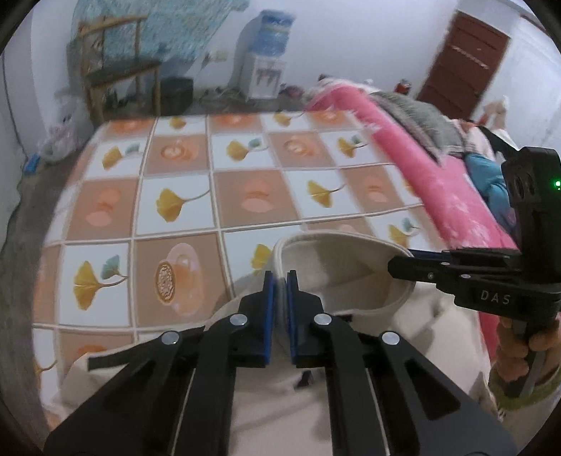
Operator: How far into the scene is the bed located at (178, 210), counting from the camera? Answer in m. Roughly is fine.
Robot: Its depth is about 0.23 m.
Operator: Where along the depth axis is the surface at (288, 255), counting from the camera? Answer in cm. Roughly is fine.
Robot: Roughly 17 cm.
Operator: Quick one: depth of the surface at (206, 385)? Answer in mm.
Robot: About 47 mm from the camera.
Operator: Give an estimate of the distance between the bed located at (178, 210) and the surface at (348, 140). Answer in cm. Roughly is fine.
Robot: roughly 33 cm
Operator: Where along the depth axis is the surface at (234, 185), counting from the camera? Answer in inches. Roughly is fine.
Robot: Depth: 11 in.
